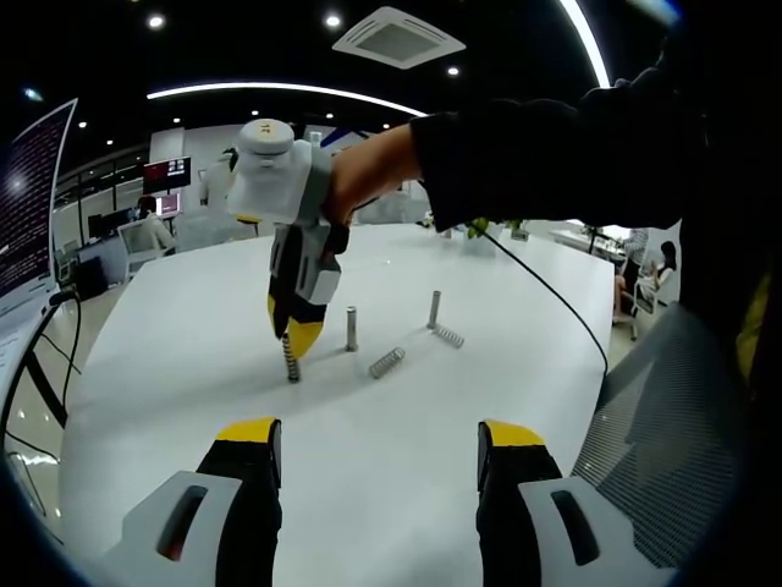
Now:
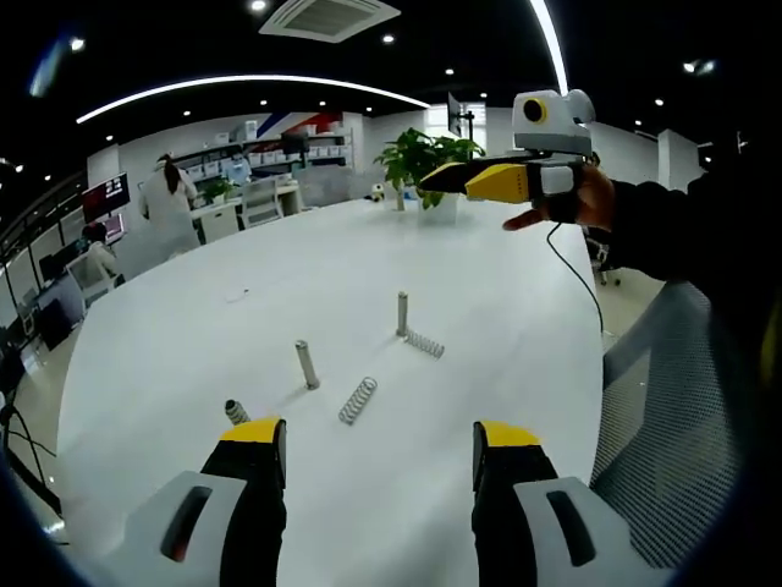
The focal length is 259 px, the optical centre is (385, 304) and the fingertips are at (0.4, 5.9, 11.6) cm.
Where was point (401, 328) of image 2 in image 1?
[431, 322]
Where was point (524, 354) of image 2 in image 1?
[532, 359]
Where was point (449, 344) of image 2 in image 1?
[469, 338]
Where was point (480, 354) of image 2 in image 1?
[494, 351]
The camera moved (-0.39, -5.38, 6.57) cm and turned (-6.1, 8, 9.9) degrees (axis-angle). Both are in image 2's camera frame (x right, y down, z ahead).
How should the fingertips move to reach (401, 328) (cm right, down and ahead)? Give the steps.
Same point in image 1: (431, 322)
Lens distortion: small
Corrected for the turn = (431, 322) rotated by (6.1, -8, -9.9) degrees = (394, 289)
Shift in y = 289 - 328 = -39 px
Pixels from centre = 289 - 304 = -15 px
Depth = (focal length · move down - pixels from centre · move ahead) / shift = (259 · (-5.38) - (-15) · 6.57) / (-39) = (-1393.42 - (-98.55)) / (-39) = -1294.87 / (-39) = 33.2 cm
Right of the camera = (x - centre x) · depth / focal length = (401 - 385) · 33.2 / 259 = 2.1 cm
Down from the camera = (y - centre y) · depth / focal length = (328 - 304) · 33.2 / 259 = 3.1 cm
Offset = (right, down, depth) - fingertips = (2.1, 3.1, 33.2) - (0.4, 5.9, 11.6) = (1.7, -2.8, 21.6) cm
If I closed now, would that point be between the fingertips? no
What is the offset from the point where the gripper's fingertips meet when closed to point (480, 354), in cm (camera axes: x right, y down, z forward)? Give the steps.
Same point in image 1: (494, 351)
Lens distortion: small
Corrected for the turn = (494, 351) rotated by (6.1, -8, -9.9) degrees = (457, 306)
Shift in y = 306 - 354 = -48 px
Pixels from centre = 306 - 304 = 2 px
Depth = (focal length · move down - pixels from centre · move ahead) / shift = (259 · (-5.38) - 2 · 6.57) / (-48) = (-1393.42 - 13.14) / (-48) = -1406.56 / (-48) = 29.3 cm
Right of the camera ≈ 11.4 cm
Down from the camera ≈ 6.0 cm
Offset = (right, down, depth) - fingertips = (11.4, 6.0, 29.3) - (0.4, 5.9, 11.6) = (11.0, 0.1, 17.7) cm
If I closed now, would that point be between the fingertips? no
